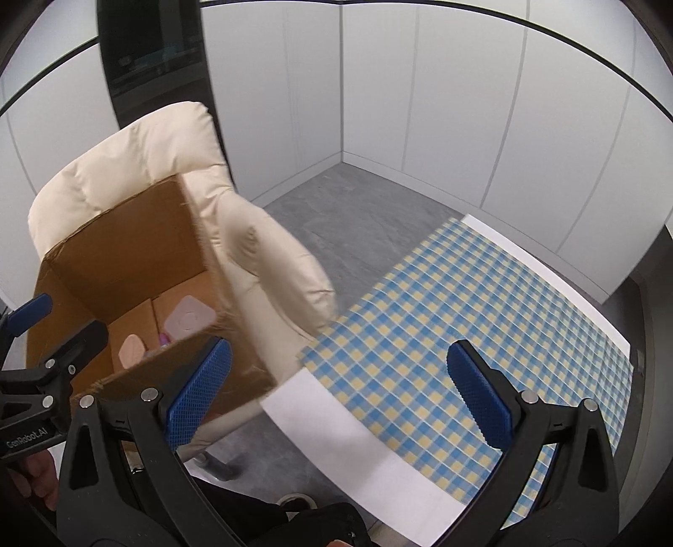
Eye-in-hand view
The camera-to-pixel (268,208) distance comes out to 1289mm.
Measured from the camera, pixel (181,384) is 69mm away.
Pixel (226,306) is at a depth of 187mm.
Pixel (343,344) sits 339mm from the camera.
